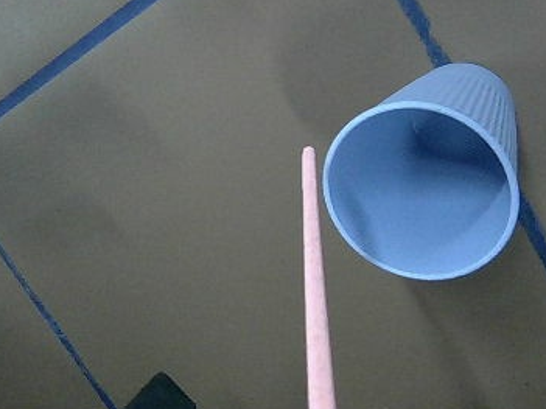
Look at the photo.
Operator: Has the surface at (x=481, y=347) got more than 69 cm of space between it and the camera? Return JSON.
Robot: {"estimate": false}
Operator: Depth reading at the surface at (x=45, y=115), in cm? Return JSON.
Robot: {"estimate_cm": 51.6}
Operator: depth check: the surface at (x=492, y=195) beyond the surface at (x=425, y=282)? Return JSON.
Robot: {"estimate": false}
